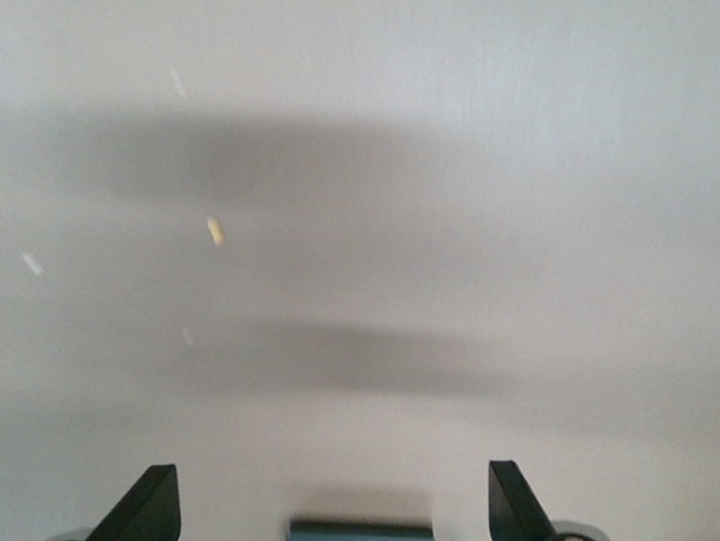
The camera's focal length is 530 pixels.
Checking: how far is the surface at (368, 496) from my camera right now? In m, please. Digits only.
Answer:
0.247
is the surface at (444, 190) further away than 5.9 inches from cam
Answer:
Yes
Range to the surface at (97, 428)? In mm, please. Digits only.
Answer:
244
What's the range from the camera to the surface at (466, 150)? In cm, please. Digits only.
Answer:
20.1
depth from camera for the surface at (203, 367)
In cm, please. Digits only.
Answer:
23.2
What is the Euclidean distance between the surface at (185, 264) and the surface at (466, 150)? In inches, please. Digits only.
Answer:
4.8
